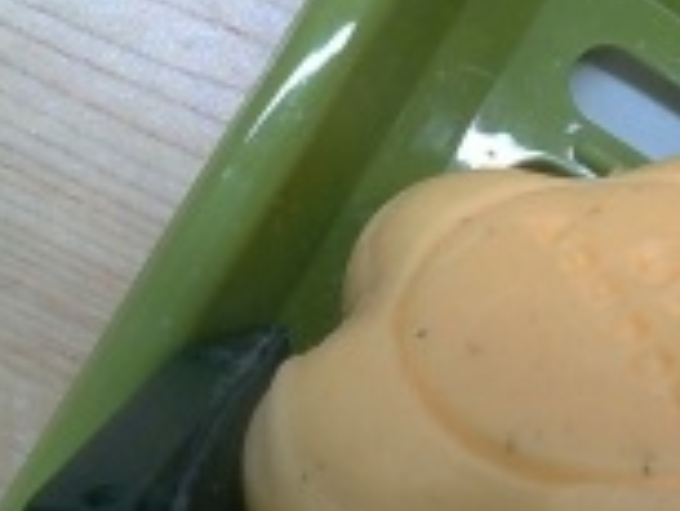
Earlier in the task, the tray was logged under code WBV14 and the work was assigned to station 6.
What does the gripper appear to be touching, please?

The pale orange, soap-like object

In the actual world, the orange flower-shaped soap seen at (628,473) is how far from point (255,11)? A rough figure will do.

I'd say 9 cm.

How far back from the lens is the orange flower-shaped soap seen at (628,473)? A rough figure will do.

Its depth is about 6 cm.

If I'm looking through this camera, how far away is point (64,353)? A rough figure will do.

Roughly 13 cm from the viewpoint.

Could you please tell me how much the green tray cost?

I'm sorry, but I can't tell its price from the photo.

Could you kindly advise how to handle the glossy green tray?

Grip its rim gently and keep it level.

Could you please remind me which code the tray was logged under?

The tray was logged under code WBV14.

